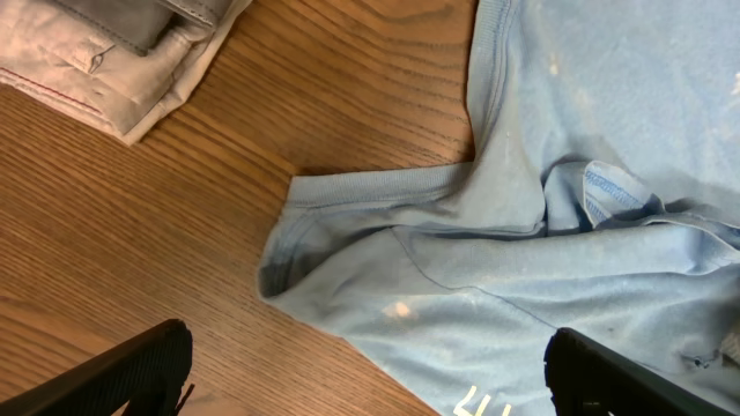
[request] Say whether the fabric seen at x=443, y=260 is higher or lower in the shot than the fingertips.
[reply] higher
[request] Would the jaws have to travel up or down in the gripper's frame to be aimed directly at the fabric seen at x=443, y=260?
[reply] down
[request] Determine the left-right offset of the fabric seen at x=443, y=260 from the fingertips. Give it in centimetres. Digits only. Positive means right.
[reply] +4
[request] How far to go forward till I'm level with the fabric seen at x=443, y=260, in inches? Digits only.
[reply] 5
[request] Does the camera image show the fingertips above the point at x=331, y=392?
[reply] yes
